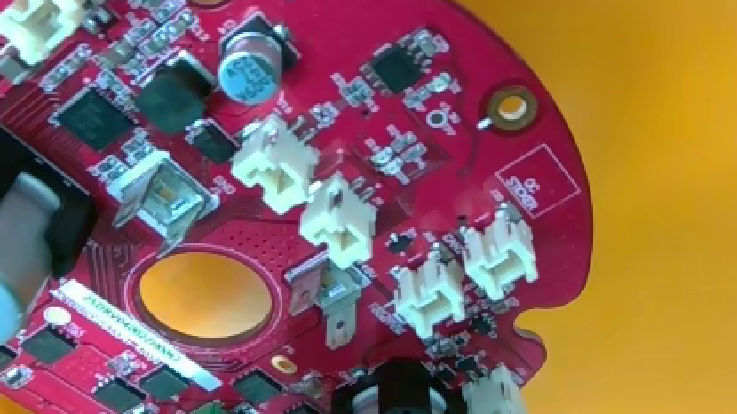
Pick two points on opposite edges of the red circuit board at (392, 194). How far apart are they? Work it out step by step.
Real size ≈ 6.8 cm
Edge pixels: (91, 194), (588, 194)
Size in the image = 588 - 91 = 497 px
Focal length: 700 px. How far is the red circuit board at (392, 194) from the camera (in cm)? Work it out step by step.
Distance from the camera = focal length * real size / size in the image = 700 * 6.8 / 497 = 9.6 cm
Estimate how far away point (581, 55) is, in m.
0.129
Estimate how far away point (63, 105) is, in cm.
8.8
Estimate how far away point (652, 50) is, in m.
0.129
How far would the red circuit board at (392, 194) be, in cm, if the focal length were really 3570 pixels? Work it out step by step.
Distance from the camera = focal length * real size / size in the image = 3570 * 6.8 / 497 = 48.8 cm
